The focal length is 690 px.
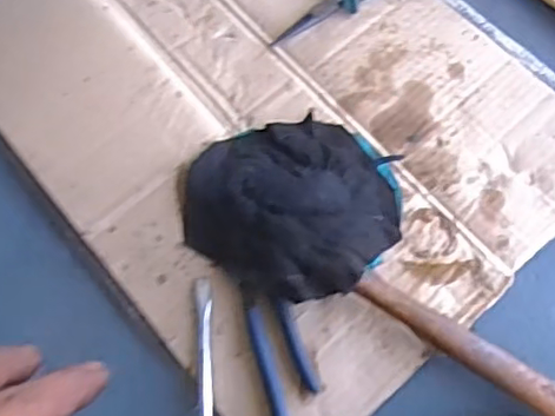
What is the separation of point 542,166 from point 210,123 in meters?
0.328

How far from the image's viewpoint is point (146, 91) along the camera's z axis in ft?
2.301

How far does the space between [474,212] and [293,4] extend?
11.63 inches

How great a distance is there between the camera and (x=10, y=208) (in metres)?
0.667

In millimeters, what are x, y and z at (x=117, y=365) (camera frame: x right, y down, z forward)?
(-138, 135, 617)

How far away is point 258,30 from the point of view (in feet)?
2.388

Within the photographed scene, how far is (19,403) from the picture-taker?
216 millimetres

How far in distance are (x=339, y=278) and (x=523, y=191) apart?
0.201 metres

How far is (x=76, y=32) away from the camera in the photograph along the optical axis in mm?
727

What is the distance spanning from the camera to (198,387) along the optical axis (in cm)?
60.5

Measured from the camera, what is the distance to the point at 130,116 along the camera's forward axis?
0.689 meters

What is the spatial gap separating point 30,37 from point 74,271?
265mm

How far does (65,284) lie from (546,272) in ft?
1.430

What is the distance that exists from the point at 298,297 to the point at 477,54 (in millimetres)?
318

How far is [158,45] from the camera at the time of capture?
72.5 cm

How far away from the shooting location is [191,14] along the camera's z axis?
0.738m

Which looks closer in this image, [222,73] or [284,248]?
[284,248]

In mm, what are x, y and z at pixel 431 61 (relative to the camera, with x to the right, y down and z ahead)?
(159, -151, 697)

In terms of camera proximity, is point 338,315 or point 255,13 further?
point 255,13

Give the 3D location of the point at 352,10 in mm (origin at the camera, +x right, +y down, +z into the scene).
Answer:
(80, -210, 717)

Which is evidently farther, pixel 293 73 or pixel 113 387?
pixel 293 73
